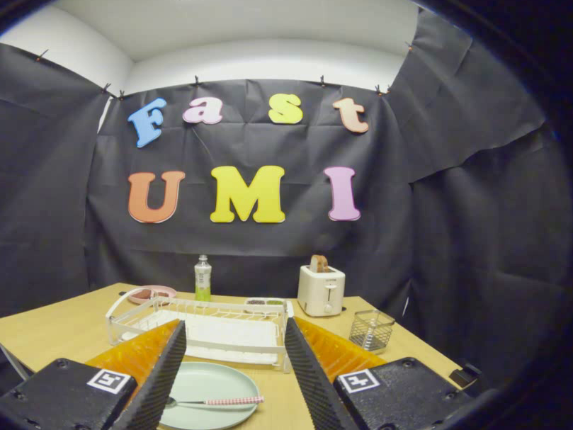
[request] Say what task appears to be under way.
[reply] The gripper seems to be handling dishes or utensils near a dish rack.
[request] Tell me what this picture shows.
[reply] A gripper reaches over a wooden table set with kitchen items, in front of a black backdrop with colourful letters.
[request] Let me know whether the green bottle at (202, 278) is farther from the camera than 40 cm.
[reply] yes
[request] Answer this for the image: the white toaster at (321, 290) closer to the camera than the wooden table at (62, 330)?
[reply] no
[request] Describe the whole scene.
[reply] A wooden table holds a pale green plate with a utensil on it, a white dish rack, a white toaster with bread, a bottle with green contents and a wire basket. Behind it, black sheeting is hung with colourful letters spelling "Fast UMI". Two gripper fingers with square black-and-white markers nearby reach in from the bottom.
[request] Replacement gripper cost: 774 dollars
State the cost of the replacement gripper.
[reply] 774 dollars
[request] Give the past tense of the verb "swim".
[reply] Swam
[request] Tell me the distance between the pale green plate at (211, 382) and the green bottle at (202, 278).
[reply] 50 cm
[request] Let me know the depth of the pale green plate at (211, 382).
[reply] 25 cm
